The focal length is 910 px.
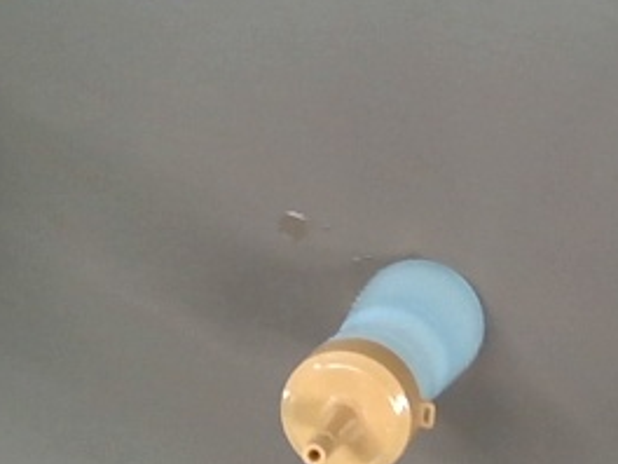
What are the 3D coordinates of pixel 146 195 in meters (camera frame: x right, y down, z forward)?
(-0.093, -0.020, 0.541)

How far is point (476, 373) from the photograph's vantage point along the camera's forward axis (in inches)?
19.49

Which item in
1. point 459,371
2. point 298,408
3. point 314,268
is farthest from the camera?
point 314,268

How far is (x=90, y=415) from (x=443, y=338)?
0.256 metres

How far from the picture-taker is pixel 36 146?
1.831 feet

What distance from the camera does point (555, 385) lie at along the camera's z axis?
483 mm

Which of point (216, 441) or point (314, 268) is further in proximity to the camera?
point (216, 441)

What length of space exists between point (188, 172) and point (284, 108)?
6.9 cm

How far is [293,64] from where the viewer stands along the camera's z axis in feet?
1.645

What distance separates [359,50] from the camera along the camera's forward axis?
48.8 cm

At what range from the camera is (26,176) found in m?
0.563

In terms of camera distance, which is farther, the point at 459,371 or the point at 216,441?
the point at 216,441

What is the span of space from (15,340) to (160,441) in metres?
0.111

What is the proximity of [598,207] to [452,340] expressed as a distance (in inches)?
4.20

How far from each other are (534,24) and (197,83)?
0.188 metres

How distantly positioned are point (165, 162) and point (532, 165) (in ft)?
0.686

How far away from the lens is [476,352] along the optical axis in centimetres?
48.9

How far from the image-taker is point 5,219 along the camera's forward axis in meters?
0.572

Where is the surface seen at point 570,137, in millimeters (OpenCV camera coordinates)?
(136, -49, 461)

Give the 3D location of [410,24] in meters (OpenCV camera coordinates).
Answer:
(0.054, -0.109, 0.478)

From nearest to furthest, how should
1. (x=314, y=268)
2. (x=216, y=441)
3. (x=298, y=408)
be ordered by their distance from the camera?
(x=298, y=408) < (x=314, y=268) < (x=216, y=441)

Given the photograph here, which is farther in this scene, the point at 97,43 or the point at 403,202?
the point at 97,43

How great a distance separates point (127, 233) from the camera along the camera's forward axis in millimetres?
548
